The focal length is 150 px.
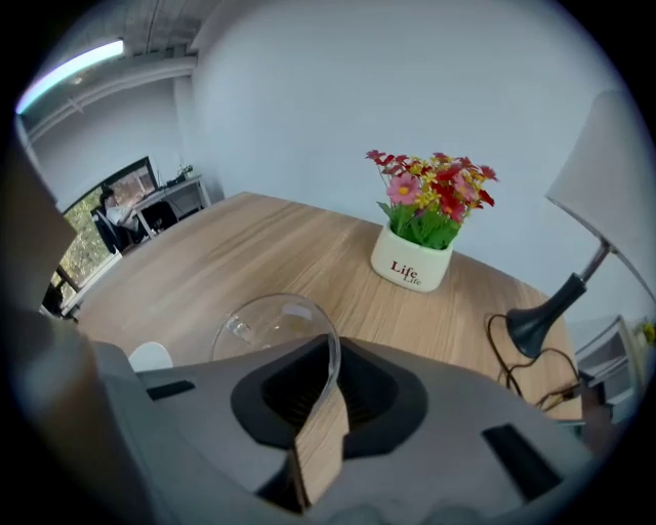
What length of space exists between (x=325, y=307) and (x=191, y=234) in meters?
0.468

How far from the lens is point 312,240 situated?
0.335 metres

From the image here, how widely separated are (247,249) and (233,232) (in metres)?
0.109

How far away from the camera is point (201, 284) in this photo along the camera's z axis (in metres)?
0.238

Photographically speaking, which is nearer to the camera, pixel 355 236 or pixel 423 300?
pixel 423 300

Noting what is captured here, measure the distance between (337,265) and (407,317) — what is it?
144mm

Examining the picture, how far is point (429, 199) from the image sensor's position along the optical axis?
136 mm

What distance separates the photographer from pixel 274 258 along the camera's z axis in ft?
0.953

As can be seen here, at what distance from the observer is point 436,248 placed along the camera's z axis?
189mm

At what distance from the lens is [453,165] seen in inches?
5.14

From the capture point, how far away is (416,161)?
0.184 meters

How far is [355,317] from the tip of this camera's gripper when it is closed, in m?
0.106

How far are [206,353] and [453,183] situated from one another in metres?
0.352

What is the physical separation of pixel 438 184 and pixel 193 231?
0.599 m

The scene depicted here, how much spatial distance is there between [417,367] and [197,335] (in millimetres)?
262

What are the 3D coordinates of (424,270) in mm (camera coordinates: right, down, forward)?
(138, 15, 201)

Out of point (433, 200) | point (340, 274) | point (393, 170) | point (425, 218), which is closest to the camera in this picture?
point (433, 200)

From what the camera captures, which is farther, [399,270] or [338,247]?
[338,247]

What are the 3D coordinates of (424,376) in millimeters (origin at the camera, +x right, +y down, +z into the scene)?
(43, 53, 53)

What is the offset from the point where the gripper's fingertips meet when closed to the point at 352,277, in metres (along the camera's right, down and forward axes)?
(0.046, -0.024, 0.149)

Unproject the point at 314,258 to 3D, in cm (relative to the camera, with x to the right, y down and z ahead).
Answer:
(-2.8, -0.2, 29.0)

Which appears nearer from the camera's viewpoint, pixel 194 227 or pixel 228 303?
pixel 228 303

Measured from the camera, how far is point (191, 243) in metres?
0.339

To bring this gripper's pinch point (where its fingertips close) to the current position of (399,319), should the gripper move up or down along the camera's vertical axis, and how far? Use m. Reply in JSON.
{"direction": "down", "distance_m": 0.029}

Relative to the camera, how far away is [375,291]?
0.232 meters

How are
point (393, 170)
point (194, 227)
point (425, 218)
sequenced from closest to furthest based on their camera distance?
point (425, 218) < point (393, 170) < point (194, 227)

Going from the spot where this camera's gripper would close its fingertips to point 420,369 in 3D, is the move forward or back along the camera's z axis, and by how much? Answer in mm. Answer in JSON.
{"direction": "back", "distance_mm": 47}
